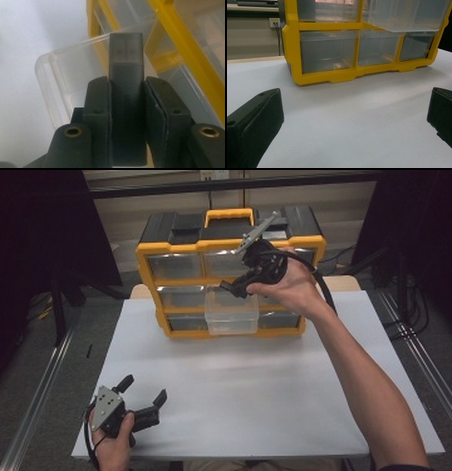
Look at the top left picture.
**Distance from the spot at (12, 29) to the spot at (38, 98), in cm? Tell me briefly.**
Estimated: 14.5 cm.

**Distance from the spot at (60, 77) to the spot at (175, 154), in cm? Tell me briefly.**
Estimated: 10.7 cm.

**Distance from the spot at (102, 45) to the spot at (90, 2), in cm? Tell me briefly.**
Estimated: 16.4 cm.

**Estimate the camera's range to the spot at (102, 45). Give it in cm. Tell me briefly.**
The spot at (102, 45) sits about 17.5 cm away.

